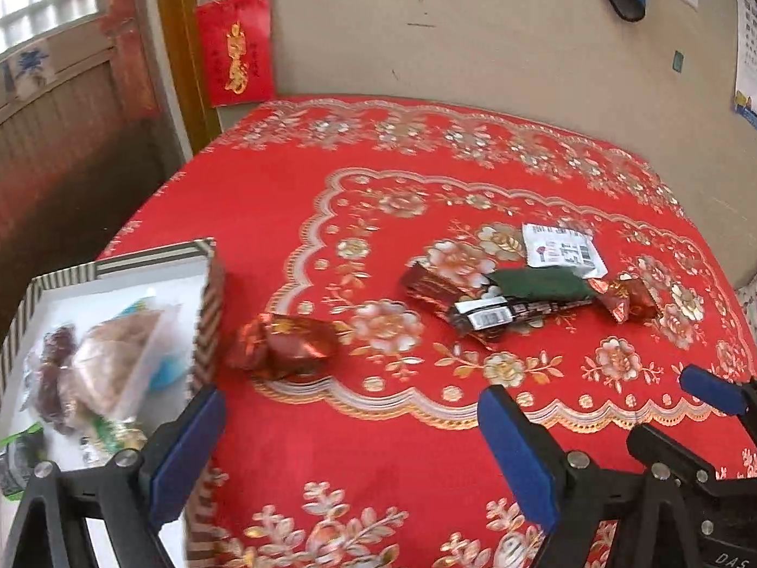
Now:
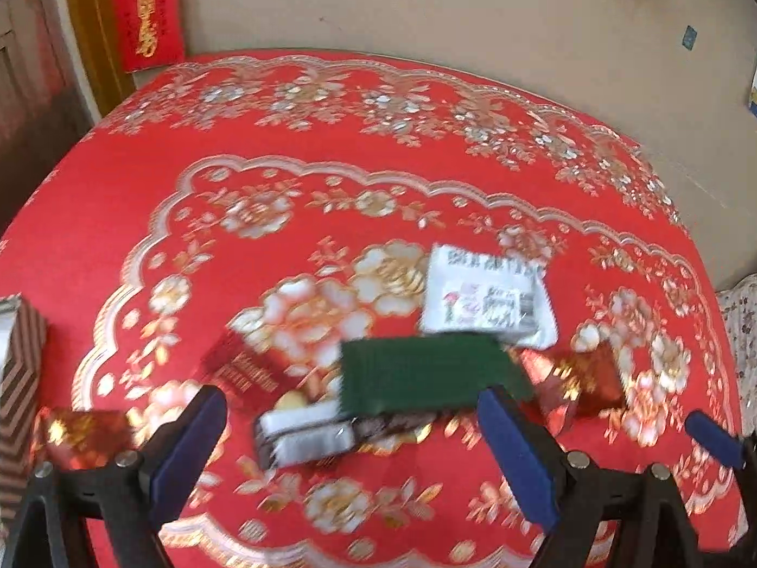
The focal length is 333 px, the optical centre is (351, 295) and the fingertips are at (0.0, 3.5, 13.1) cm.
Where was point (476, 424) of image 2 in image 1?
[571, 321]
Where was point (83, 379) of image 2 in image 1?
[280, 305]
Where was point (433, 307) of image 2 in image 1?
[531, 255]
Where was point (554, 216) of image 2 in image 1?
[590, 211]
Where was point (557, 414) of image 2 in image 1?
[618, 310]
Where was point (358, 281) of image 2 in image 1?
[482, 243]
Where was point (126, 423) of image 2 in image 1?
[334, 329]
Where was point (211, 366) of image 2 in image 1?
[408, 284]
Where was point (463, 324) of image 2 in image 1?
[552, 262]
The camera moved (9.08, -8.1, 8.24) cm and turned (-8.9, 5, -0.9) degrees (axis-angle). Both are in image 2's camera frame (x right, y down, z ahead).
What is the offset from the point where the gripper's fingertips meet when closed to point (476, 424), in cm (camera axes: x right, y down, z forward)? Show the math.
Same point in image 1: (571, 321)
Lens distortion: large, but it mostly cancels out here
Without the rotation = (571, 321) rotated by (8.9, -5, 0.9) degrees = (531, 272)
Disparity in y = 272 - 424 = -152 px
Pixels from centre = 272 - 295 = -23 px
Depth = (focal length * move down - pixels from centre * move ahead) / disparity = (333 * (-8.1) - (-23) * 8.24) / (-152) = (-2697.3 - (-189.52)) / (-152) = -2507.78 / (-152) = 16.5 cm
Right of the camera ≈ 6.9 cm
Down from the camera ≈ 7.1 cm
From the fingertips = (right, down, depth) - fingertips = (6.9, 7.1, 16.5) - (0.0, 3.5, 13.1) = (6.9, 3.6, 3.4) cm
Would the fingertips close on that exact spot? no
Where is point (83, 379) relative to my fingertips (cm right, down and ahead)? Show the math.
Same point in image 1: (280, 305)
Lens distortion: too large to triangulate
Depth ≈ 15.1 cm
Right of the camera ≈ -16.4 cm
Down from the camera ≈ 5.2 cm
From the fingertips = (right, down, depth) - fingertips = (-16.4, 5.2, 15.1) - (0.0, 3.5, 13.1) = (-16.4, 1.7, 2.0) cm
Would the fingertips close on that exact spot? no
